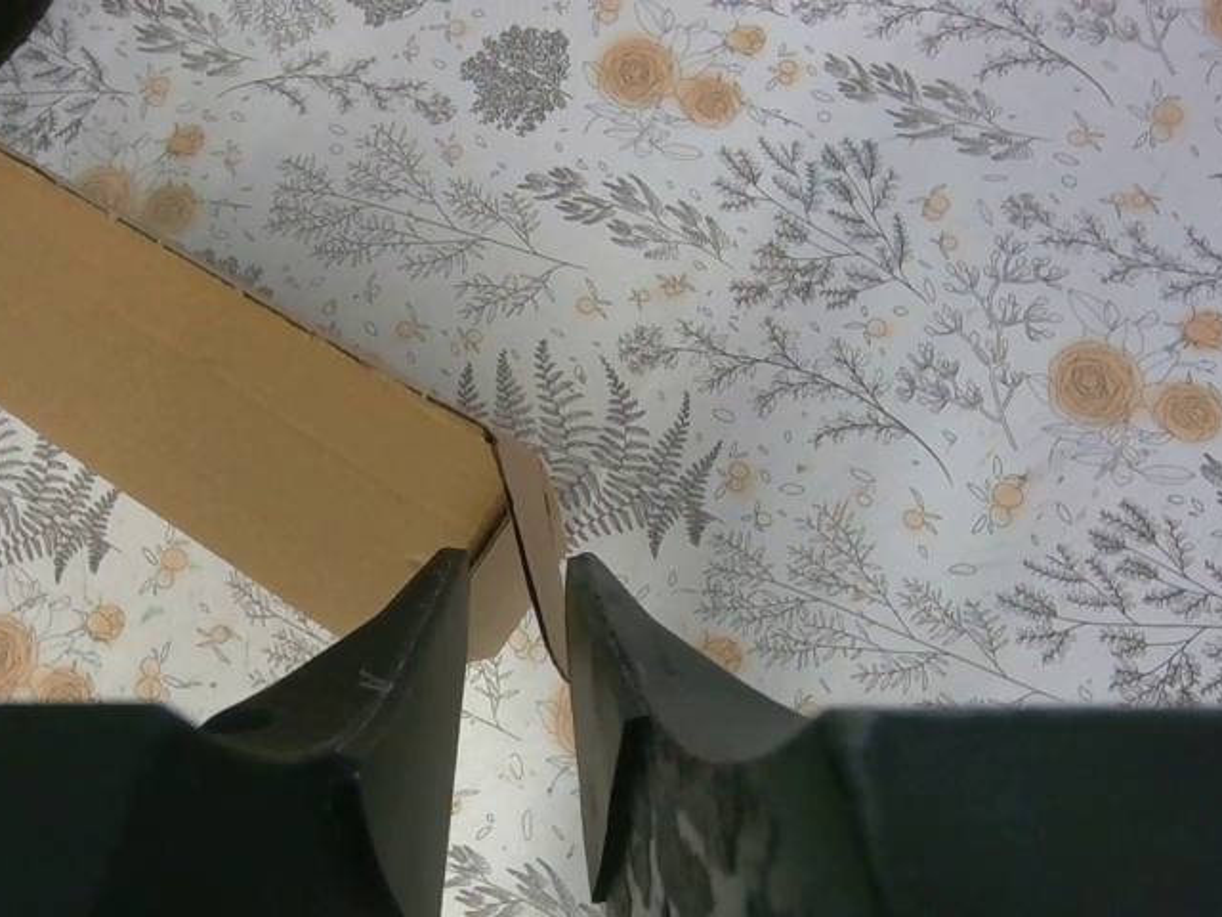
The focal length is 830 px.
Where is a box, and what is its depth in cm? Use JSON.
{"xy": [306, 467], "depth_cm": 20.5}
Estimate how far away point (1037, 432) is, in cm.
36.6
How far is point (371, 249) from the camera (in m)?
0.41
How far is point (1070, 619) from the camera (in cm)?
35.0
